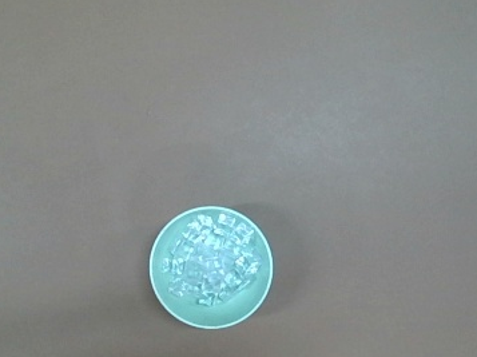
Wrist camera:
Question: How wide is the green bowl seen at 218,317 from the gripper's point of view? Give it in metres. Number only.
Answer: 0.13

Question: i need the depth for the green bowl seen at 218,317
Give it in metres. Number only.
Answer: 0.59

